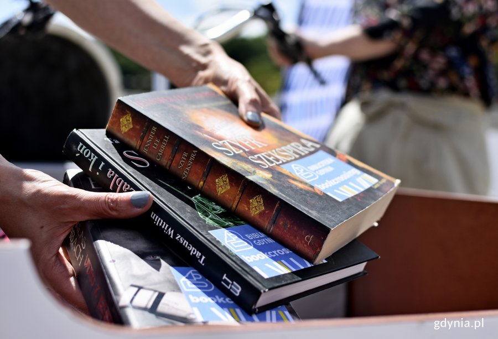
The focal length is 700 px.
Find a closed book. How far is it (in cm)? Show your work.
Location: (212, 231)
Opposite edges: (64, 147), (323, 288)
Size in pixels = sqrt((323 - 64)^2 + (288 - 147)^2) = 295 px
True size: about 21.1 cm
Distance from the camera = focal length * true size / size in pixels = 700 * 21.1 / 295 = 50.1 cm
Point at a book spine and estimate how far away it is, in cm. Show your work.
Location: (219, 183)
Opposite edges: (111, 115), (320, 248)
Size in pixels = sqrt((320 - 111)^2 + (248 - 115)^2) = 248 px
True size: about 18.4 cm
Distance from the camera = focal length * true size / size in pixels = 700 * 18.4 / 248 = 51.9 cm
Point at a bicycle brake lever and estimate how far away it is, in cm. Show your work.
Location: (286, 39)
Opposite edges: (259, 6), (322, 84)
Size in pixels = sqrt((322 - 259)^2 + (84 - 6)^2) = 100 px
True size: about 12.4 cm
Distance from the camera = focal length * true size / size in pixels = 700 * 12.4 / 100 = 86.8 cm
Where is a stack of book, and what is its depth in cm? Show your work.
Location: (227, 205)
Opposite edges: (64, 150), (374, 255)
Size in pixels = sqrt((374 - 64)^2 + (255 - 150)^2) = 327 px
True size: about 24.3 cm
Distance from the camera = focal length * true size / size in pixels = 700 * 24.3 / 327 = 52.0 cm
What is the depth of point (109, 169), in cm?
52.4
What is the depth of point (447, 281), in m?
0.669
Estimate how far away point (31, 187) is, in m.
0.505
